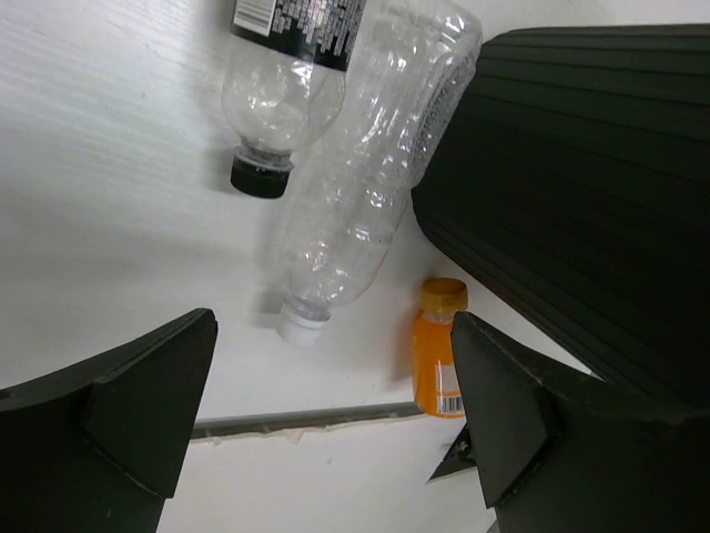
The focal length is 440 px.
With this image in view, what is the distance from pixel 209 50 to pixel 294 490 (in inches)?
15.49

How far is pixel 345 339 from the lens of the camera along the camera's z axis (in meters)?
0.371

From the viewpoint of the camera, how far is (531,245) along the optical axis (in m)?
0.235

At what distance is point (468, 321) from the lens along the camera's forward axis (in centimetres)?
13.0

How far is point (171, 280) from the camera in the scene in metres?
0.262

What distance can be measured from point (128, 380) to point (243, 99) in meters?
0.142

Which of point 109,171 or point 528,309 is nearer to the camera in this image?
point 109,171

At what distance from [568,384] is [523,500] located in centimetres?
2.7

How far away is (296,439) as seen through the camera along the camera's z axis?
0.392 m

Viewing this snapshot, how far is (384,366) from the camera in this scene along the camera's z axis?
0.419 m

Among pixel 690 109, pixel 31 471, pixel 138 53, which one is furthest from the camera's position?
pixel 138 53

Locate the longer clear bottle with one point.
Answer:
(366, 167)

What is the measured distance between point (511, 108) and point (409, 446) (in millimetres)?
404

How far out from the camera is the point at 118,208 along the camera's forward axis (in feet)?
0.745

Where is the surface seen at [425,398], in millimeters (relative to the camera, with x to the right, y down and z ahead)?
(70, 114, 389)

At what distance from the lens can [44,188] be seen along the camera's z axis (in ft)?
0.675

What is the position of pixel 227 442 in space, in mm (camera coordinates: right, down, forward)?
(-95, 138, 348)

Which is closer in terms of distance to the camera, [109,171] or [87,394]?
[87,394]

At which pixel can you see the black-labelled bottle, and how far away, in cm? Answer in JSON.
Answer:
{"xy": [283, 100], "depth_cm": 19.5}
